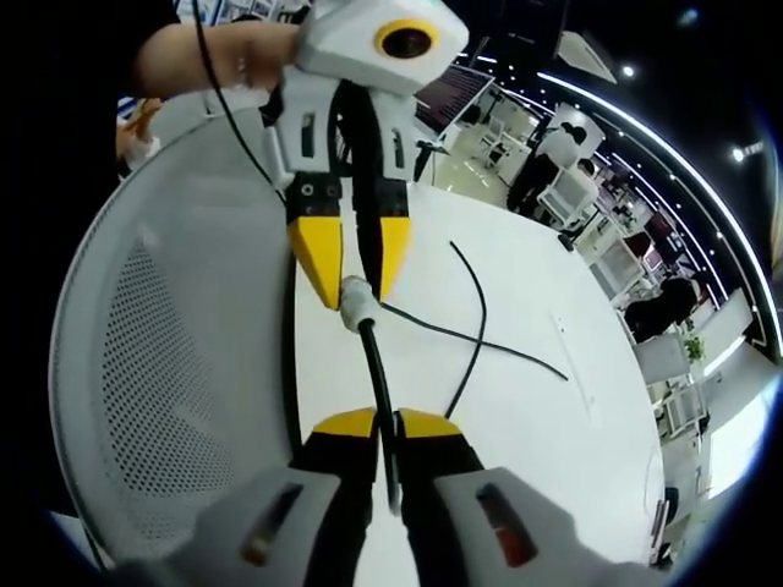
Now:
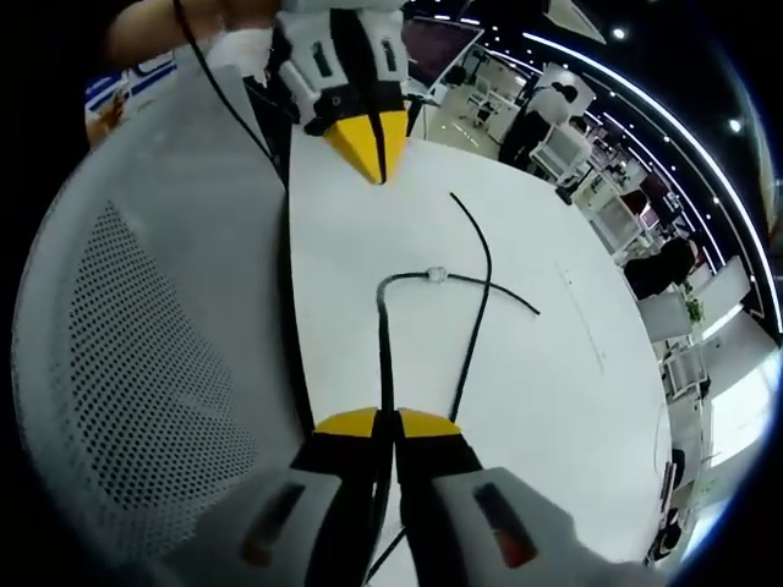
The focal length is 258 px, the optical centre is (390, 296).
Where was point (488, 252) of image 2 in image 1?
[484, 301]
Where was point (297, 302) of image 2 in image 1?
[300, 340]
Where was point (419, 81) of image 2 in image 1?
[429, 127]
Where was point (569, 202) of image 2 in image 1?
[570, 248]
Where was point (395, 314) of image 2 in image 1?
[388, 359]
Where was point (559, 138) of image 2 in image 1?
[567, 181]
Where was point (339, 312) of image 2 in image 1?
[337, 353]
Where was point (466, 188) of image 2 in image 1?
[467, 238]
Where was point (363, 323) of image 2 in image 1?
[358, 364]
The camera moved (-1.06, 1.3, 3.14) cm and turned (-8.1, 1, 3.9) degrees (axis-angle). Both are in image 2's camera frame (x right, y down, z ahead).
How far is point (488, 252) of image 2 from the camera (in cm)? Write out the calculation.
In image 1: (484, 301)
Lens distortion: small
With the camera's turn undone = (484, 301) rotated by (8.1, -1, -3.9) degrees = (479, 258)
Disparity in x = 479 - 488 = -9 px, too small to triangulate
Depth ≈ 44.8 cm
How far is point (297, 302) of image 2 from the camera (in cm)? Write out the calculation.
In image 1: (300, 340)
Lens distortion: small
With the camera's turn undone = (300, 340) rotated by (8.1, -1, -3.9) degrees = (298, 309)
Disparity in y = 309 - 302 = 7 px, too small to triangulate
Depth ≈ 28.3 cm
